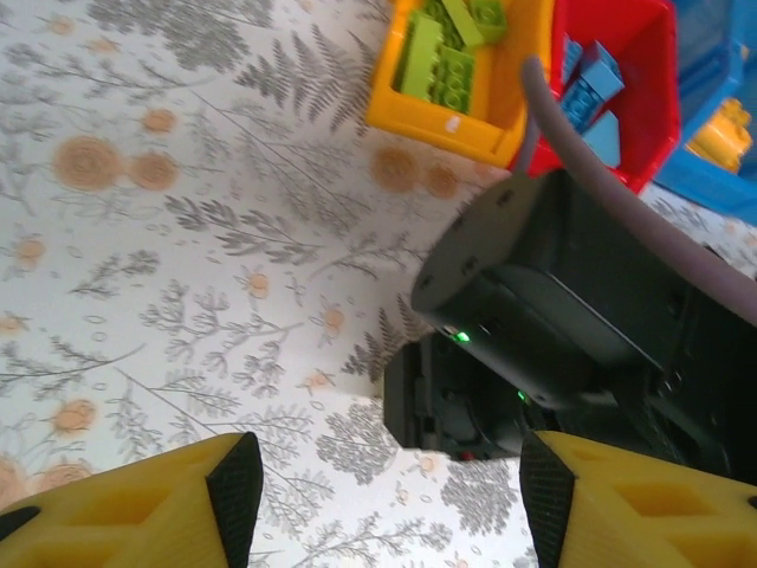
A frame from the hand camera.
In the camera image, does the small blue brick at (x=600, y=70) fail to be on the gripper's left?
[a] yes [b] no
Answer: [a]
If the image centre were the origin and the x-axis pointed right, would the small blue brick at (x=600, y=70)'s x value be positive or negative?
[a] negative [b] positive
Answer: [b]
